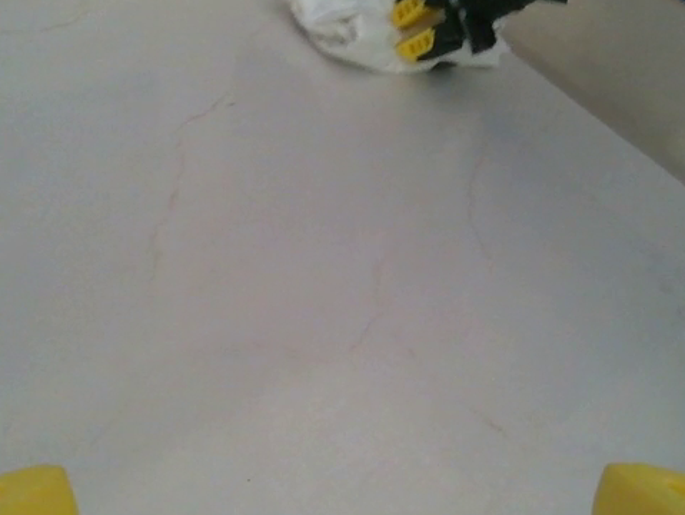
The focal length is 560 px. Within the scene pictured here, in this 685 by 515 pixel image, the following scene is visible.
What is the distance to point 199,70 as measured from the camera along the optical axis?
535mm

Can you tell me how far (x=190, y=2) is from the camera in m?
0.610

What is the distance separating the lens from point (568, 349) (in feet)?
1.409

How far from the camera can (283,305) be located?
1.265 ft

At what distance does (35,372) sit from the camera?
0.310 meters

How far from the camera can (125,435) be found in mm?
301

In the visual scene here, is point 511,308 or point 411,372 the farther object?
point 511,308

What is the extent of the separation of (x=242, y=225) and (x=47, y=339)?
15.8 centimetres

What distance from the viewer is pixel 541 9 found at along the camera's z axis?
0.753 m

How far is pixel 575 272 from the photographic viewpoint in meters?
0.489

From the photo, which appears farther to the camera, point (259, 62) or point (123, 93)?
point (259, 62)

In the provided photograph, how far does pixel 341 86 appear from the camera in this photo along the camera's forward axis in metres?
0.580

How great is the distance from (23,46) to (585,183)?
0.548m

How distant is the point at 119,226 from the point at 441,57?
41.6cm

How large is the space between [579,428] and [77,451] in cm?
32.0

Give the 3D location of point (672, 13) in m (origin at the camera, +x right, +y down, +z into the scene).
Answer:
(0.370, -0.273, 0.649)

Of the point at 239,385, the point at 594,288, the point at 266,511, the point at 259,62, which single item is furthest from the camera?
the point at 259,62

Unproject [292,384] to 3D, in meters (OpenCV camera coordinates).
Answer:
(-0.032, 0.080, 0.350)

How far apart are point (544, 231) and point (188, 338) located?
1.094 feet

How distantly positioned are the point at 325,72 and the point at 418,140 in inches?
4.94

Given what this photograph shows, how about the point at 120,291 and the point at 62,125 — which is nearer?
the point at 120,291

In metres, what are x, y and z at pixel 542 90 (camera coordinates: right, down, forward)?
(0.239, -0.199, 0.688)

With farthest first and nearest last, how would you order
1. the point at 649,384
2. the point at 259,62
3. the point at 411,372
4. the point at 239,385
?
1. the point at 259,62
2. the point at 649,384
3. the point at 411,372
4. the point at 239,385
